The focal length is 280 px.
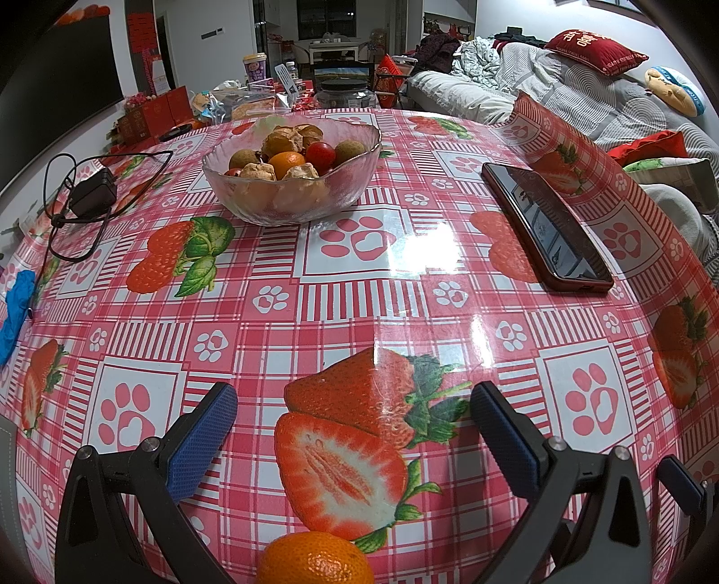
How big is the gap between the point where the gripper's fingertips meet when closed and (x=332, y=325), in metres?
0.03

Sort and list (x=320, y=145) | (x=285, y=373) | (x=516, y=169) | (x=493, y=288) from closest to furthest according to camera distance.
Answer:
(x=285, y=373) → (x=493, y=288) → (x=320, y=145) → (x=516, y=169)

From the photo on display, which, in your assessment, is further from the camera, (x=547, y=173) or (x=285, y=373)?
(x=547, y=173)

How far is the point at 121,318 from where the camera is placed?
13.8 centimetres

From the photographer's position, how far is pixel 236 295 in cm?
14.8

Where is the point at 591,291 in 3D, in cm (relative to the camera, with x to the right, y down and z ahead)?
(17.6, -1.2, 14.8)

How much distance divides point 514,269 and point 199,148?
410 mm

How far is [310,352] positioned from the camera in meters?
0.13

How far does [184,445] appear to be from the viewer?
68 millimetres

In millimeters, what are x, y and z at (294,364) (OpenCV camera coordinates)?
(-27, 26, 125)

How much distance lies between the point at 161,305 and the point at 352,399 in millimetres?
131

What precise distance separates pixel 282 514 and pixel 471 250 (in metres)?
0.18

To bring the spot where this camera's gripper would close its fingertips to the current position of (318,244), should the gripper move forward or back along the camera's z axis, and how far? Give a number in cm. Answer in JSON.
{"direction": "forward", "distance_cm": 4.1}

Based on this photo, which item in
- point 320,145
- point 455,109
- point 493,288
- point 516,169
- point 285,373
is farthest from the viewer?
point 455,109

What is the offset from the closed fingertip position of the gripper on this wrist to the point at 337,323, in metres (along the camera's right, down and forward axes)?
(-0.007, -0.027, 0.007)

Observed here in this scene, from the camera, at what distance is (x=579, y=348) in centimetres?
12.4

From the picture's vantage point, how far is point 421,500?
88 mm

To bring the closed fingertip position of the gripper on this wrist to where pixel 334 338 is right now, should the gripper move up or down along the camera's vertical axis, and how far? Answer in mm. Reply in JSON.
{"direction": "up", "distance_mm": 20}

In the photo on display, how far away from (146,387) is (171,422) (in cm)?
2.8

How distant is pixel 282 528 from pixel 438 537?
0.06 m

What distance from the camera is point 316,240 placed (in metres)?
0.17

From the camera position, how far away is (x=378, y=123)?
314 millimetres

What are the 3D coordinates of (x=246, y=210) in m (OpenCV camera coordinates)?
(-0.065, -0.060, 0.154)

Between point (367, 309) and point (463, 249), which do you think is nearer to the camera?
point (367, 309)

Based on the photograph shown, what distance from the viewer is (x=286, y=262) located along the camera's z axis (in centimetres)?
16.2

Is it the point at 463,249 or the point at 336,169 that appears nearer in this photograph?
the point at 336,169

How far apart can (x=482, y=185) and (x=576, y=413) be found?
20.9 cm
